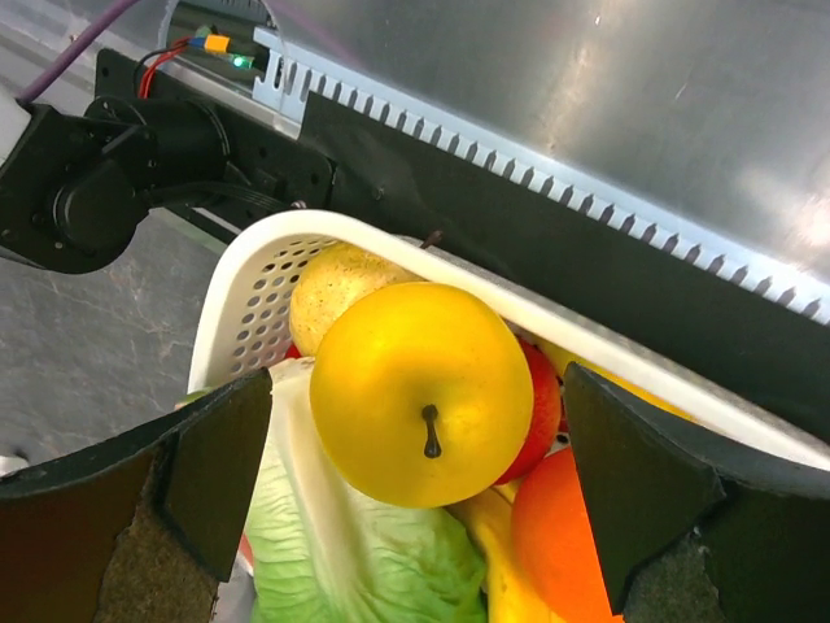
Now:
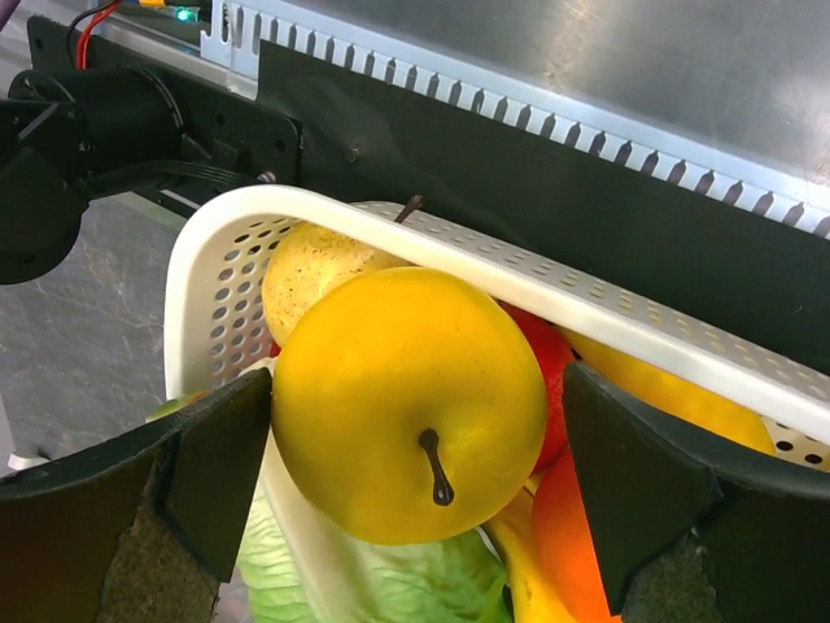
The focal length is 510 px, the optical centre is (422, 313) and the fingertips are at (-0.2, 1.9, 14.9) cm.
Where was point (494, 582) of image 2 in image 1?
[475, 574]
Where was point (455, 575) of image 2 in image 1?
[443, 562]
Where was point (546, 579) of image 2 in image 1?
[522, 574]
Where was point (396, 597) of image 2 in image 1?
[390, 577]
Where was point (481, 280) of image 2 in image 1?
[487, 299]
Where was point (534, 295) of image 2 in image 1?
[530, 315]
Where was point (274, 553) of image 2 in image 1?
[286, 529]
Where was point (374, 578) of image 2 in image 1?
[373, 556]
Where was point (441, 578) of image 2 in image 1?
[431, 563]
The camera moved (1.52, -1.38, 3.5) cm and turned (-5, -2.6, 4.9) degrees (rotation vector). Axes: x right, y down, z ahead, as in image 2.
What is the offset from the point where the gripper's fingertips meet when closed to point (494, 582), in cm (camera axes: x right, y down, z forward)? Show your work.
Same point in image 1: (475, 574)
Lens distortion: small
Without the rotation = (475, 574) rotated by (5, 2.6, -4.9) degrees = (516, 515)
Parallax in y = 515 - 582 = -67 px
Pixels from centre = 515 - 313 = 202 px
Depth = (focal length * move down - pixels from centre * move ahead) / parallax = (510 * (-1.38) - 202 * 3.5) / (-67) = (-703.8 - 707) / (-67) = -1410.8 / (-67) = 21.1 cm
Right of the camera = (x - centre x) * depth / focal length = (494 - 422) * 21.1 / 510 = 3.0 cm
Down from the camera = (y - centre y) * depth / focal length = (582 - 313) * 21.1 / 510 = 11.1 cm
From the fingertips = (right, down, depth) - fingertips = (3.0, 11.1, 21.1) - (-0.2, 1.9, 14.9) = (3.2, 9.2, 6.2) cm
Between the fingers? no
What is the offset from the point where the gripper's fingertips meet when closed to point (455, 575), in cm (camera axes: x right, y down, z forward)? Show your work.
Same point in image 1: (443, 562)
Lens distortion: small
Without the rotation = (443, 562) rotated by (5, 2.6, -4.9) degrees = (484, 506)
Parallax in y = 506 - 575 = -69 px
Pixels from centre = 506 - 313 = 193 px
Depth = (focal length * move down - pixels from centre * move ahead) / parallax = (510 * (-1.38) - 193 * 3.5) / (-69) = (-703.8 - 675.5) / (-69) = -1379.3 / (-69) = 20.0 cm
Right of the camera = (x - centre x) * depth / focal length = (455 - 422) * 20.0 / 510 = 1.3 cm
Down from the camera = (y - centre y) * depth / focal length = (575 - 313) * 20.0 / 510 = 10.3 cm
From the fingertips = (right, down, depth) - fingertips = (1.3, 10.3, 20.0) - (-0.2, 1.9, 14.9) = (1.5, 8.4, 5.1) cm
Between the fingers? no
